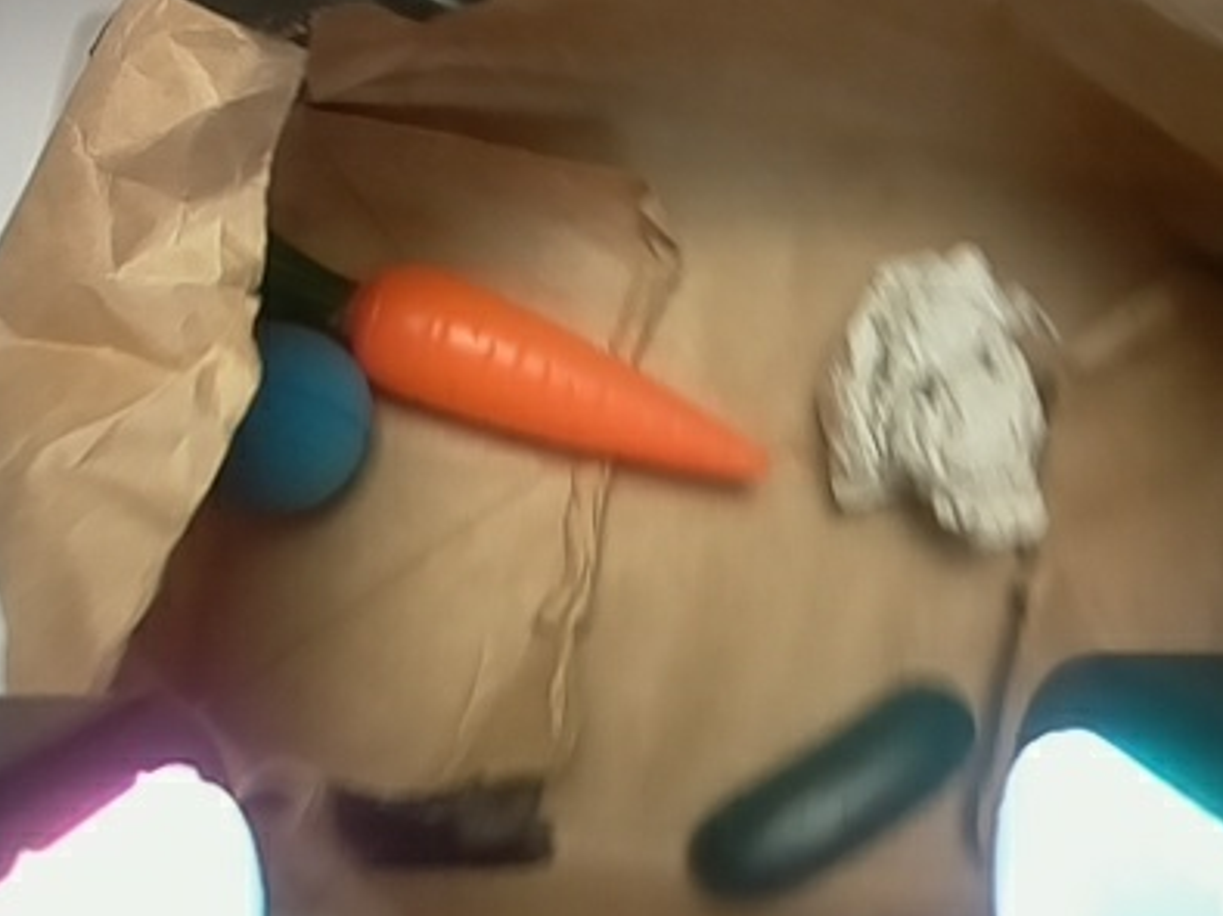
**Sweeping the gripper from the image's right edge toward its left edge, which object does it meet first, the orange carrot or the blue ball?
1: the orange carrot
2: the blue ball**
1

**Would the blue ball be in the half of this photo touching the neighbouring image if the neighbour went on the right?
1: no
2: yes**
1

